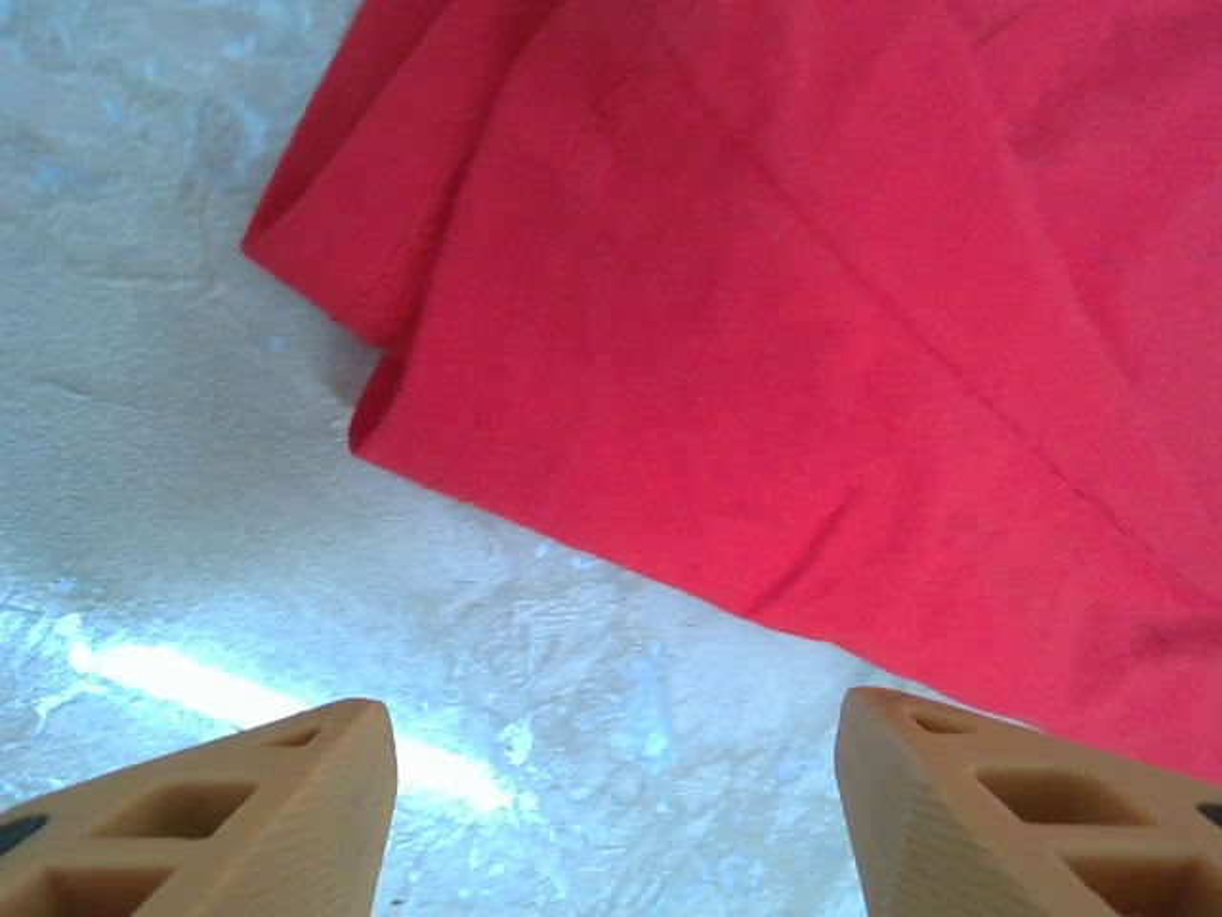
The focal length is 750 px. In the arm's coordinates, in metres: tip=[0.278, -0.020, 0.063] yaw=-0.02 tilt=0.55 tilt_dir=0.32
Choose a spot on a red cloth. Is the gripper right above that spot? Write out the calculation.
Red cloth: pixel (808, 306)
Going straight down, the gripper lands at: (476, 581)
Error right in the picture ~ 0.068 m
Error up in the picture ~ 0.046 m
Picture right, in the arm's axes = (cos(yaw), sin(yaw)) = (cos(-0.02), sin(-0.02)) = (1.000, -0.020)
Picture up, in the arm's axes = (-sin(yaw), cos(yaw)) = (0.020, 1.000)
Move = error right * picture right + error up * picture up = 0.068 * (1.000, -0.020) + 0.046 * (0.020, 1.000) = (0.069, 0.045) m
Target = tip + move = (0.278, -0.020) + (0.069, 0.045) = (0.347, 0.025) m
Distance to move = sqrt(0.069**2 + 0.045**2) = 0.082 m
Lined up (within 0.02 m)? 0.082 >= 0.02, so no
